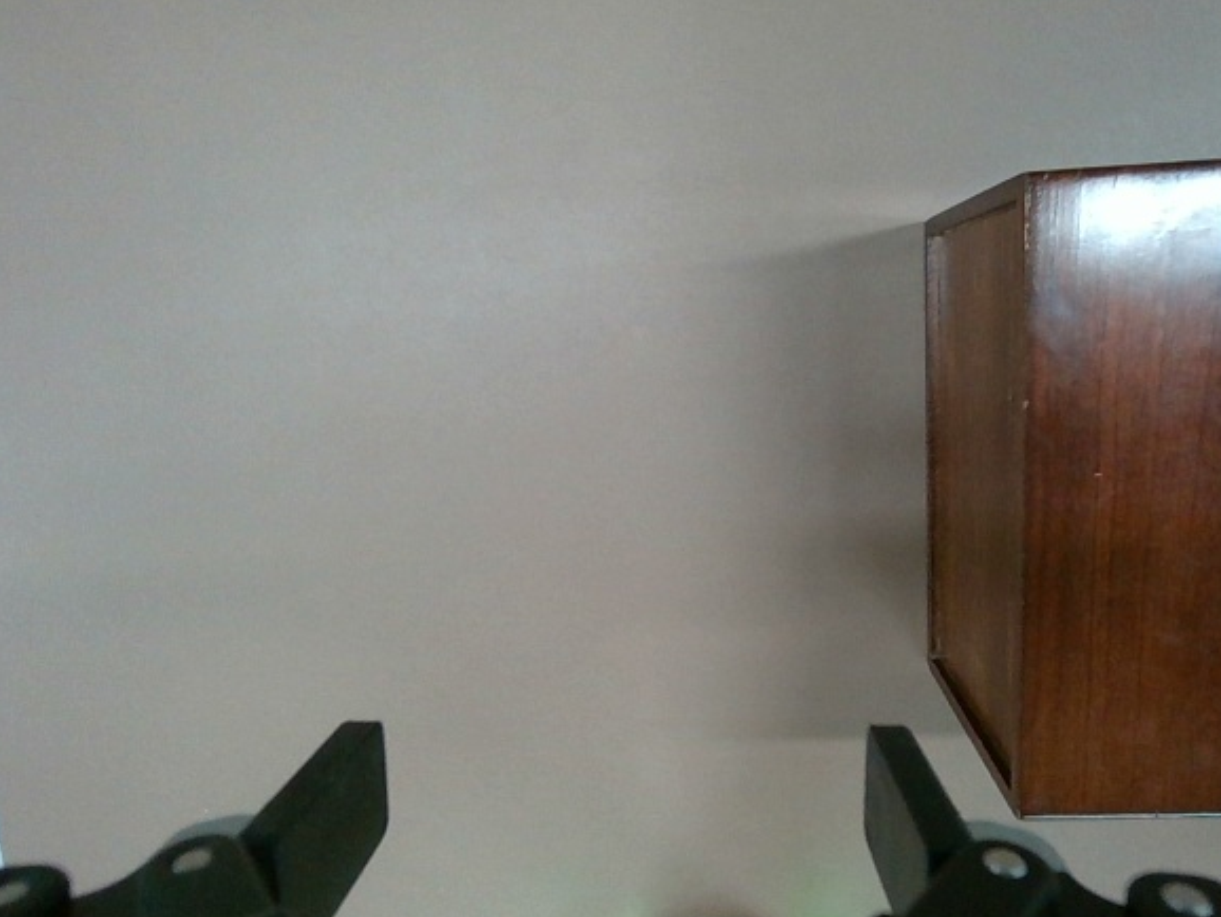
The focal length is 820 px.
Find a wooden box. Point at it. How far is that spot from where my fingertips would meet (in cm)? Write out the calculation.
Where the fingertips would meet: at (624, 769), depth: about 16.4 cm
Wooden box: at (1137, 324), depth: about 40.2 cm
Ahead = object depth - fingertip depth = 40.2 - 16.4 = 23.8 cm
Right of the fingertips: about 23.9 cm
Down from the fingertips: about -12.9 cm
Distance = sqrt(ahead^2 + right^2 + down^2) = sqrt(23.8^2 + 23.9^2 + (-12.9)^2) = 36.1 cm
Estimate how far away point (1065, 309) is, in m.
0.404
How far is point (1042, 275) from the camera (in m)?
0.402
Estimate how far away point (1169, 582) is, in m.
0.422
